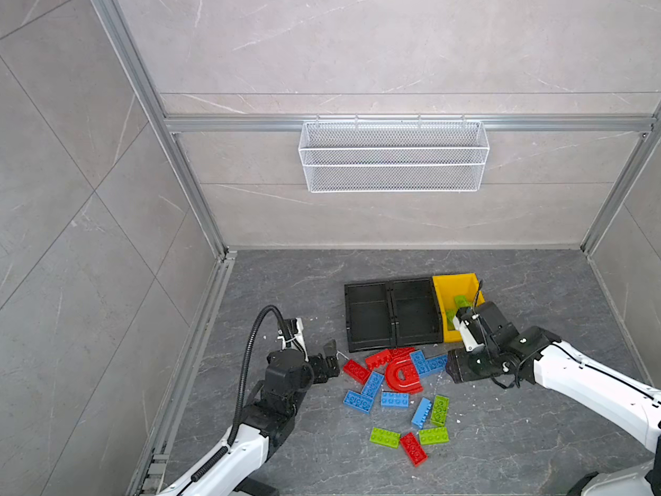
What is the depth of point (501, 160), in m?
1.030
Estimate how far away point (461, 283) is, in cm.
106.6
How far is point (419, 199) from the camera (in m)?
1.129
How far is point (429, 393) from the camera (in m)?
0.931
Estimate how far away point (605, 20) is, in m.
0.787
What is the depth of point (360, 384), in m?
0.929
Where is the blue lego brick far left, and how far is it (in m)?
(356, 400), 0.898 m
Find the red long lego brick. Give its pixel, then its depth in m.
(381, 359), 0.959 m
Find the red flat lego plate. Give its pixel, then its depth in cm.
(361, 374), 93.5 cm
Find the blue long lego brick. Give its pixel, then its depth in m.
(372, 386), 0.919 m
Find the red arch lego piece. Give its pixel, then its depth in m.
(403, 375), 0.946 m
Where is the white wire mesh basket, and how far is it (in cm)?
(333, 161), 90.3 cm
